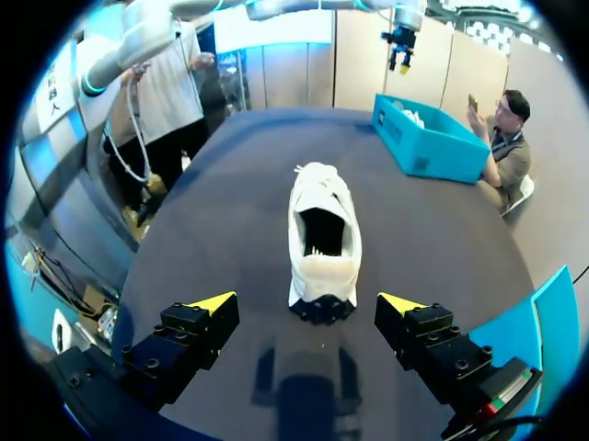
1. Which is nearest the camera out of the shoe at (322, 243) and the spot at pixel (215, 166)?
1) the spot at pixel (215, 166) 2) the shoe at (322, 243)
2)
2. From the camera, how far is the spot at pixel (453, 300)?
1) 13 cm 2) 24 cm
2)
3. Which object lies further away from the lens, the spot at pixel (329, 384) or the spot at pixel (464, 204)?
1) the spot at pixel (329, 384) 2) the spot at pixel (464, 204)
2)
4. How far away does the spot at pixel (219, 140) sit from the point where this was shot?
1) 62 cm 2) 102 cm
1)
